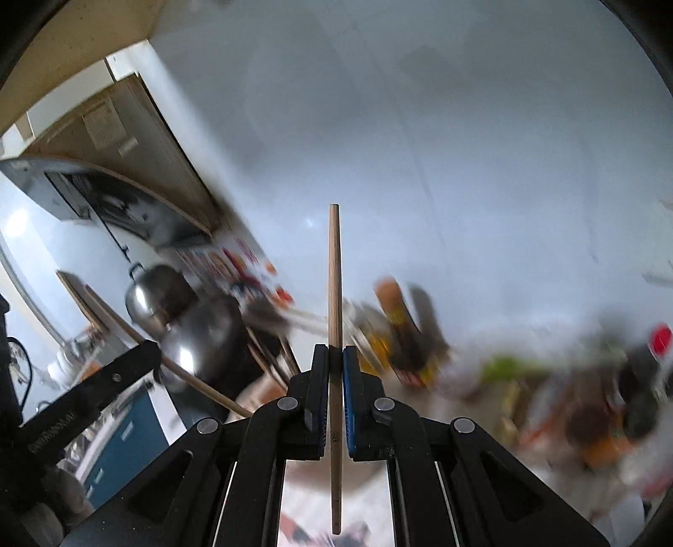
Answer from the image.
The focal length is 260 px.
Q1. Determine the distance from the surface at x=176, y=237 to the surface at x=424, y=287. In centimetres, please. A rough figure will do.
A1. ~62 cm

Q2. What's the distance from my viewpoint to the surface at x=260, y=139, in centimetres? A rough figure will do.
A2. ~32 cm

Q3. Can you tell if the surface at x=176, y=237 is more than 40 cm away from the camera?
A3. yes

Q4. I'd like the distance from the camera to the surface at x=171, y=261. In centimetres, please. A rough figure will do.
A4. ~109 cm

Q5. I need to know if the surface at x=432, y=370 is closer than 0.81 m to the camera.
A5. yes

